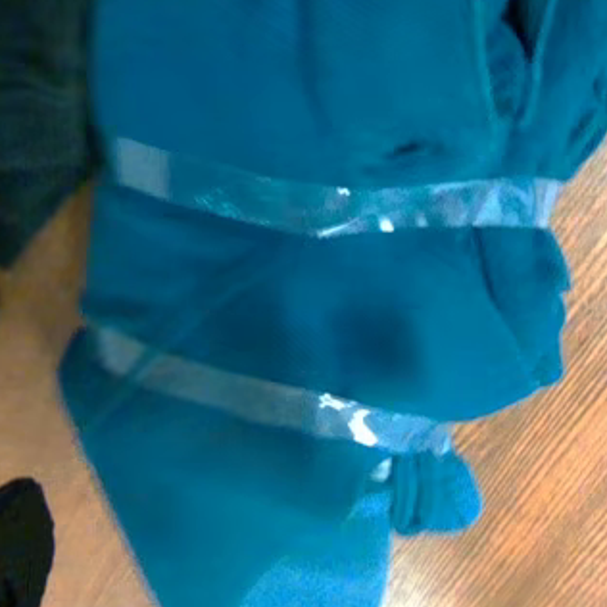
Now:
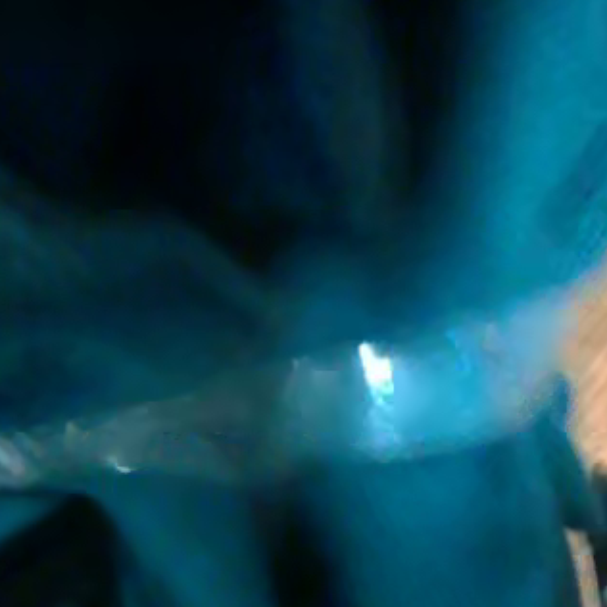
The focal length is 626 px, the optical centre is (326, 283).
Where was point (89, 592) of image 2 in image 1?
on the gripper
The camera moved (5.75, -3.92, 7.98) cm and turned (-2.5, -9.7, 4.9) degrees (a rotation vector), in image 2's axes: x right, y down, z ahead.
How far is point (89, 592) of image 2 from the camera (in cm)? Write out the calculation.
Match in image 1: it moves with the camera, so can't triangulate
Depth by eye ≈ 8.1 cm
